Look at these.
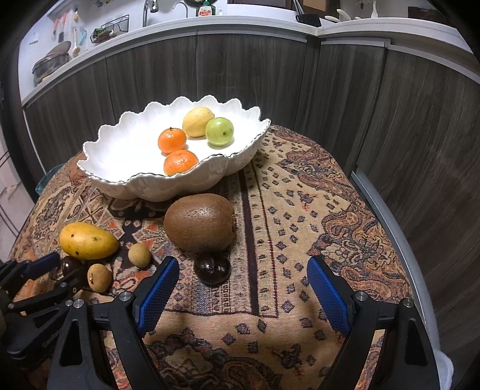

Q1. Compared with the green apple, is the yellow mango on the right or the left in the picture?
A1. left

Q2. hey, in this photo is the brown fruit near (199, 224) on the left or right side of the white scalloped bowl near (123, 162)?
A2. right

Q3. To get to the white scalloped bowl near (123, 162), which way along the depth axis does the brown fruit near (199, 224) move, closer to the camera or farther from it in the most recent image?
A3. farther

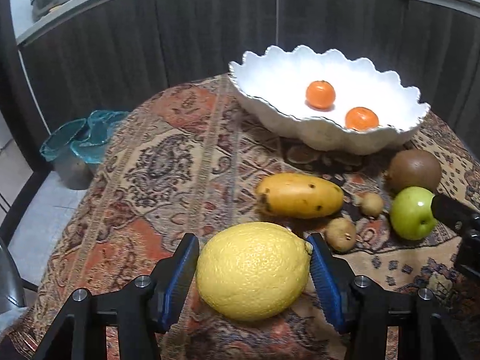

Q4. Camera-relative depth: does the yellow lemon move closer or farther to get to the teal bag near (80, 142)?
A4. farther

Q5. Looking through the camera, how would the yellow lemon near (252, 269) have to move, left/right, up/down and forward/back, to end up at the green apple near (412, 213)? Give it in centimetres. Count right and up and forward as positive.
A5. 12.9, 1.1, 5.9

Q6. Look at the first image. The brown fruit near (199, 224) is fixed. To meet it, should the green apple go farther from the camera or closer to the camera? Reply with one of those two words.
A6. closer

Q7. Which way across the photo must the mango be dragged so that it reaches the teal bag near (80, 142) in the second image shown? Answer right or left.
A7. left

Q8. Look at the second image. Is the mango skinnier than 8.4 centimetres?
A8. yes

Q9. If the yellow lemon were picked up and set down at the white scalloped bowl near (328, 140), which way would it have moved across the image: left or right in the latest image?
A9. right

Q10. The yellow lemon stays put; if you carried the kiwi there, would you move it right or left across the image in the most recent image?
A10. left

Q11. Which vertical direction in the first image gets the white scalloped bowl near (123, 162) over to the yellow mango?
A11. down

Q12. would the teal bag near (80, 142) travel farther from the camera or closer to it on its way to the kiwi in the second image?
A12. closer

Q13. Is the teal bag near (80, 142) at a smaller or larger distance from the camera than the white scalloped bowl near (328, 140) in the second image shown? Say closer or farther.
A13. farther

